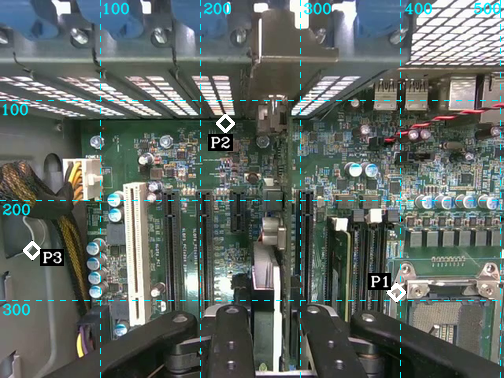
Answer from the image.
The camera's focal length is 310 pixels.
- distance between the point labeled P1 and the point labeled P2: 15.3cm
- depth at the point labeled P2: 18.7cm
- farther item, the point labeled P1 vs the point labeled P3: the point labeled P1
